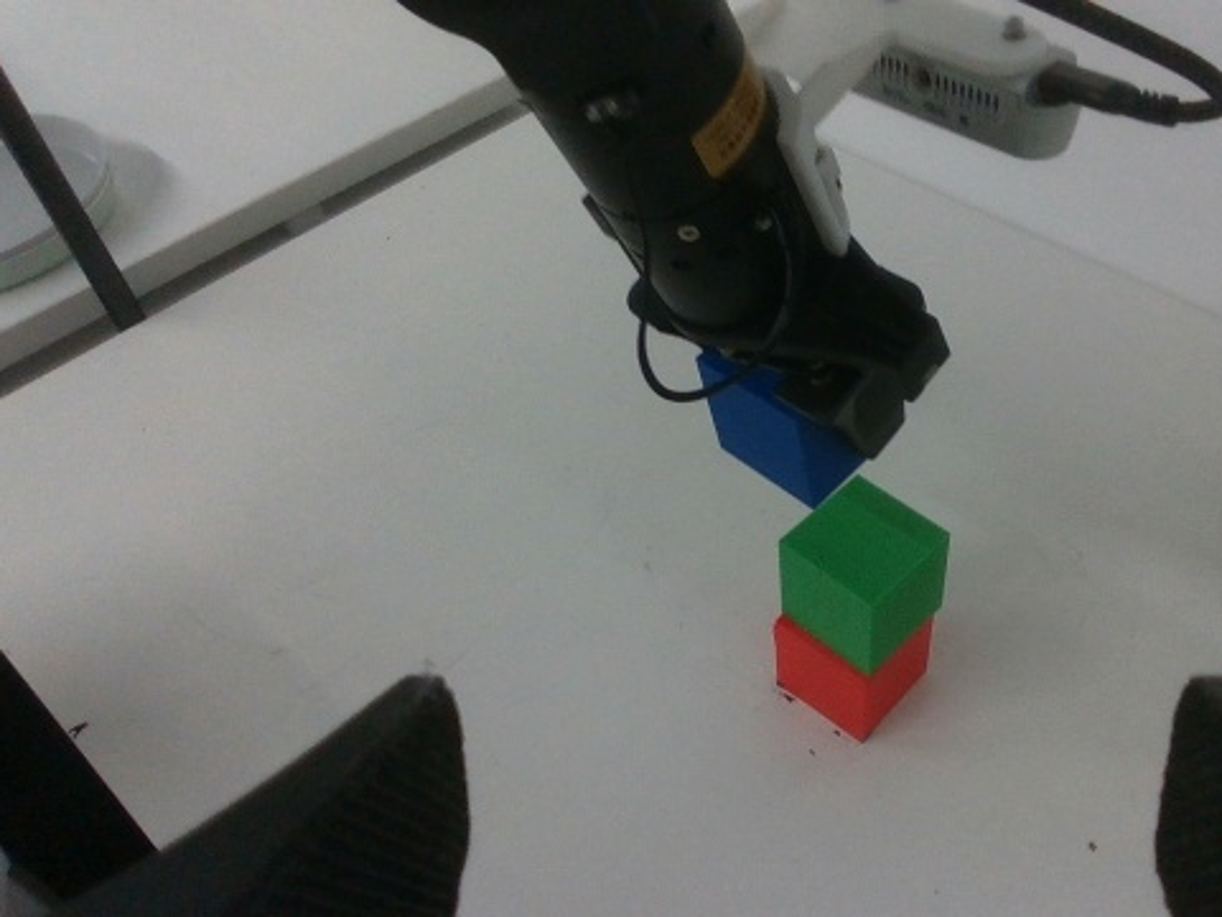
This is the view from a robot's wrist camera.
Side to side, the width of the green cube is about 70mm.
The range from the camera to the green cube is 455mm.
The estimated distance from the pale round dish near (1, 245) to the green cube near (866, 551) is 629mm.
